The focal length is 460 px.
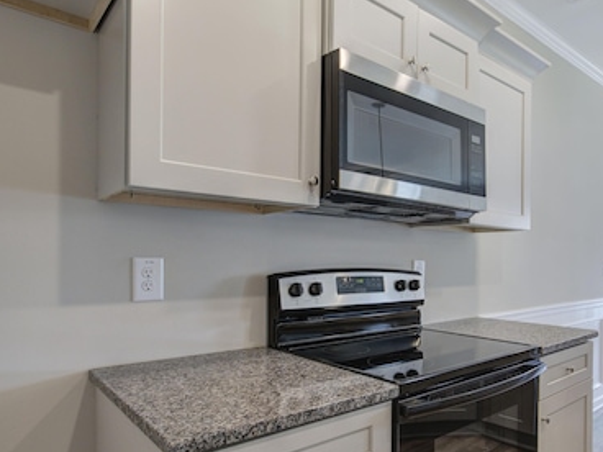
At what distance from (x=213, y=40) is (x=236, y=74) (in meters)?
0.10

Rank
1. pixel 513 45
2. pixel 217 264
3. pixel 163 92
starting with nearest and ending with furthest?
pixel 163 92 → pixel 217 264 → pixel 513 45

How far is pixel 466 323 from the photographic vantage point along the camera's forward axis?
2240 millimetres

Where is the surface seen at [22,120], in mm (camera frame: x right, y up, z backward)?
(-716, 268, -1353)

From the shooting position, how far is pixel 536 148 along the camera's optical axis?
9.43 feet

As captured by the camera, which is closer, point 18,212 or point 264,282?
point 18,212

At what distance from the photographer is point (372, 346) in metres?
1.69

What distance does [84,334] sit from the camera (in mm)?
1361

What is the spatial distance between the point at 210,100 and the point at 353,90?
438mm

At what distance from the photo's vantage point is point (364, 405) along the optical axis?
3.50 ft

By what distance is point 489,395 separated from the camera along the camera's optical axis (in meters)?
1.35

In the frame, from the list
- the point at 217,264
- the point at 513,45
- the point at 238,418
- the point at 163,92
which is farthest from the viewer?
the point at 513,45

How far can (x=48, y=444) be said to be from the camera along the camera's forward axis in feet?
4.26

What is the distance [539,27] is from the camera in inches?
115

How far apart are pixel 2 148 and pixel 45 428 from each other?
0.74 meters

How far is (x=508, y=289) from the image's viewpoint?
8.62 ft

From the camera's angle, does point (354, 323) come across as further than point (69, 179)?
Yes

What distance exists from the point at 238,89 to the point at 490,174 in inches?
50.2

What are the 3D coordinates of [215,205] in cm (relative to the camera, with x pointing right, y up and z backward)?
(-26, 6, -153)

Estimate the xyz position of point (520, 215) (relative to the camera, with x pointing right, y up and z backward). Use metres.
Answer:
(1.10, 0.05, -2.19)

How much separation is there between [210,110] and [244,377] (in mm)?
712

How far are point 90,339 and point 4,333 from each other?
195mm

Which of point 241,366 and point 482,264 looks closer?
point 241,366
